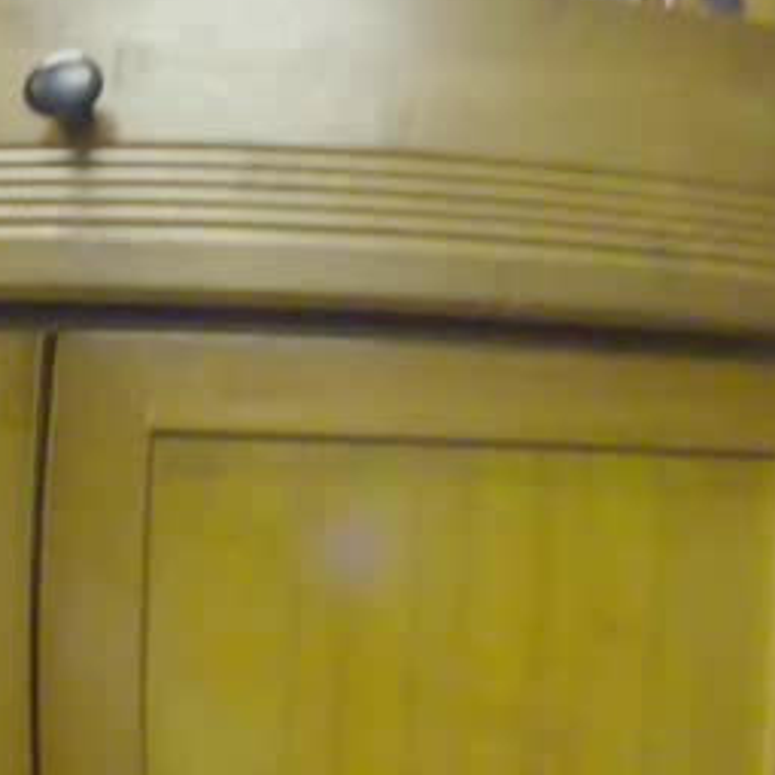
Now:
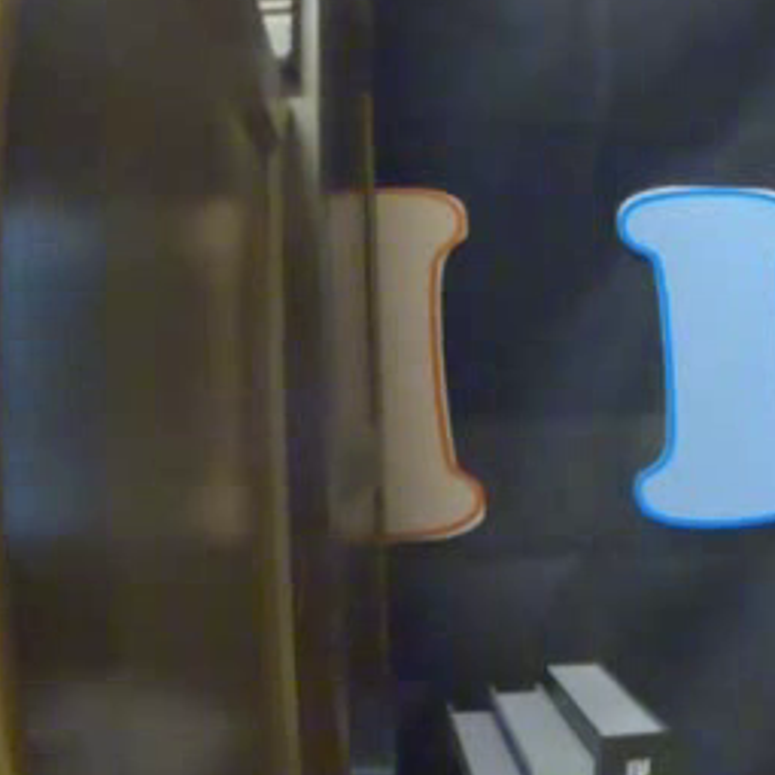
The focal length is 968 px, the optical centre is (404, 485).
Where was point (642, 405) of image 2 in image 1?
out of view
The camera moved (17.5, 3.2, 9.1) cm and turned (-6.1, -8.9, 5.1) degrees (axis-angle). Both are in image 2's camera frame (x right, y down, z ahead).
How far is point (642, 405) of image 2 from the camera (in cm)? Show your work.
Same point in image 1: out of view, so can't triangulate
Depth by eye ≈ 76.7 cm
